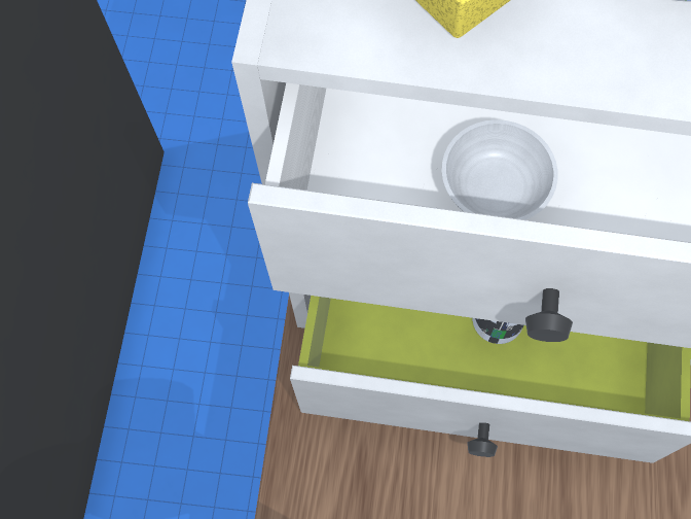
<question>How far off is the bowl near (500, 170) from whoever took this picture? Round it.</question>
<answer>About 25 inches.</answer>
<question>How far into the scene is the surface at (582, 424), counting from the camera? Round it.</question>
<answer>About 30 inches.</answer>
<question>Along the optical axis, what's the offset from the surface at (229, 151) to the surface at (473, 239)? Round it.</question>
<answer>About -50 inches.</answer>
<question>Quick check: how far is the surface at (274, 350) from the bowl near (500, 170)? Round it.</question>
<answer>About 40 inches.</answer>
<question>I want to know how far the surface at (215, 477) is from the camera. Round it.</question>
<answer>About 60 inches.</answer>
